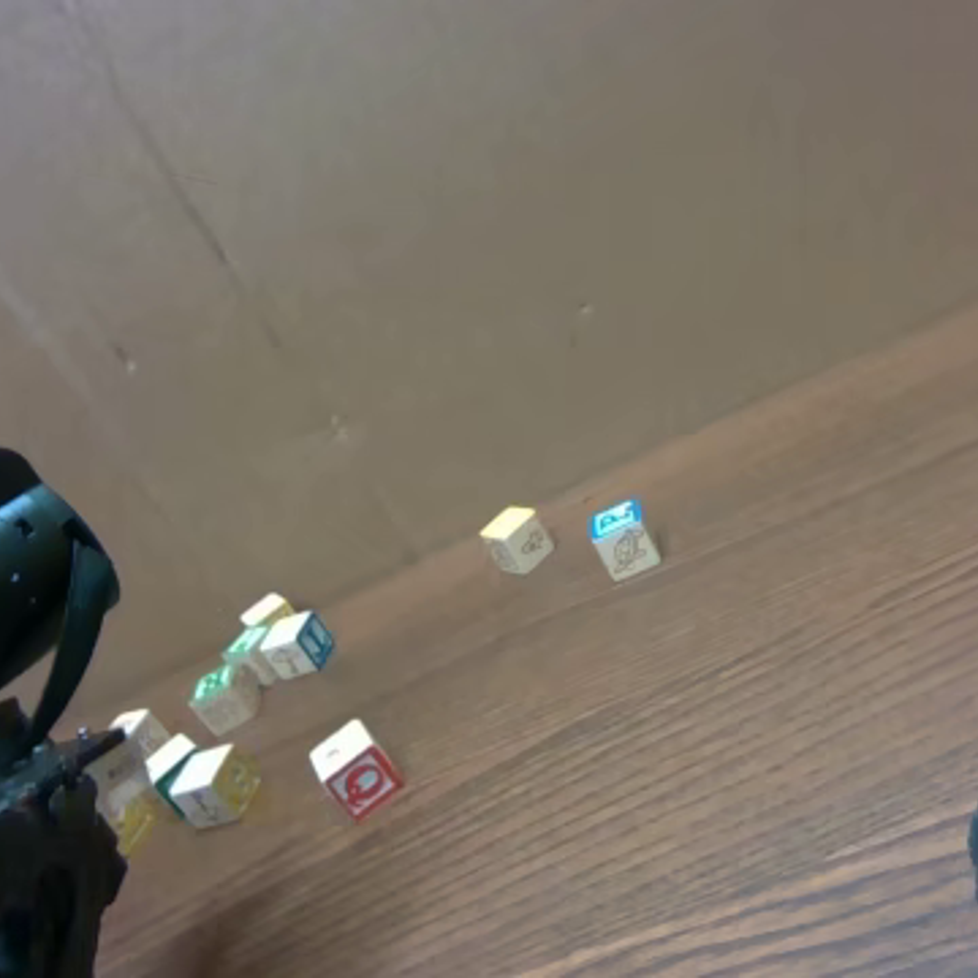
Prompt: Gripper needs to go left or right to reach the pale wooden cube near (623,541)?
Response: Right

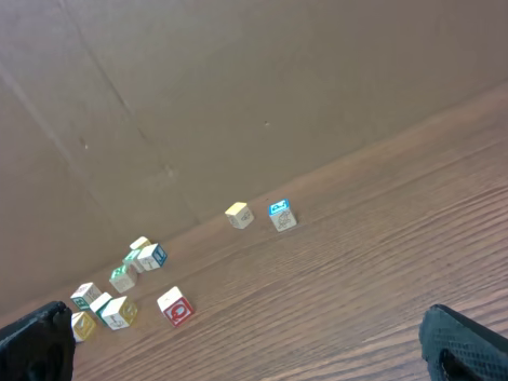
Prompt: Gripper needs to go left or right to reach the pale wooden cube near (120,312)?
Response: Left

